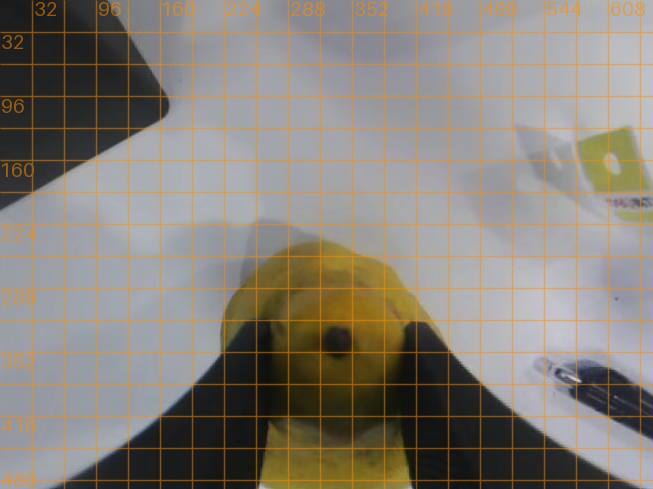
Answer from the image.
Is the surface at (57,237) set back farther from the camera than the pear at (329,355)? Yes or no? yes
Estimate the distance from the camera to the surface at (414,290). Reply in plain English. The surface at (414,290) appears at a camera distance of 17.9 cm.
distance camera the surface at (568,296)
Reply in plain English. The photo places the surface at (568,296) at a depth of 18.1 cm.
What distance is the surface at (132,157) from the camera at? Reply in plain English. The surface at (132,157) lies at roughly 17.5 cm from the camera.
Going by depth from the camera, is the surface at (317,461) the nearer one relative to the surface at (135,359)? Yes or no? yes
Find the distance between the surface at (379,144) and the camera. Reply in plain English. The depth of the surface at (379,144) is 17.8 cm.
